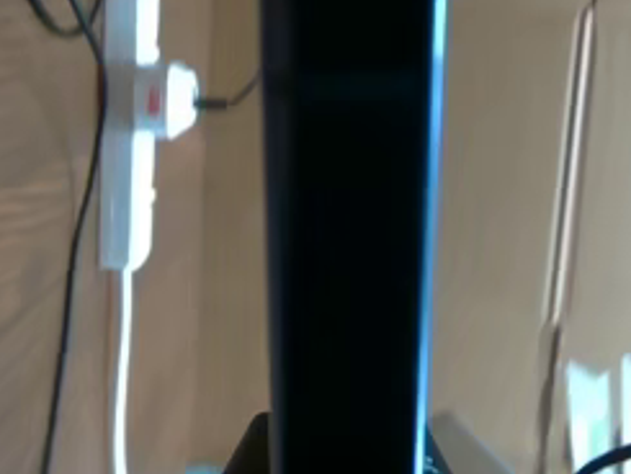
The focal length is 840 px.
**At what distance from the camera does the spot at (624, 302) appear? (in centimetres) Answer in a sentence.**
The distance between the lens and the spot at (624, 302) is 102.4 centimeters.

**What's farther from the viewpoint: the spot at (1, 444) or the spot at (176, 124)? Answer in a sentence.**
Measured from the camera, the farther of the spot at (1, 444) and the spot at (176, 124) is the spot at (176, 124).

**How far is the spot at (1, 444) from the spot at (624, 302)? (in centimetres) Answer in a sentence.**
The real-world distance between the spot at (1, 444) and the spot at (624, 302) is approximately 78.2 centimeters.

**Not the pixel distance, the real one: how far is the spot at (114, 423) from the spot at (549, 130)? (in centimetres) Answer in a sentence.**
As the crow flies, the spot at (114, 423) to the spot at (549, 130) is 59.6 centimeters.

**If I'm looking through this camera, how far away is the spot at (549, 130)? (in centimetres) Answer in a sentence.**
From where the picture was taken, the spot at (549, 130) is about 98.2 centimeters away.

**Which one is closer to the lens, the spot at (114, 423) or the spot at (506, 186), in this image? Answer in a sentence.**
In the depth comparison of the spot at (114, 423) and the spot at (506, 186), the closer one is the spot at (114, 423).

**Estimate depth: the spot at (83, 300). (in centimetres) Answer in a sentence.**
Relative to the camera, the spot at (83, 300) sits at a depth of 59.0 centimeters.

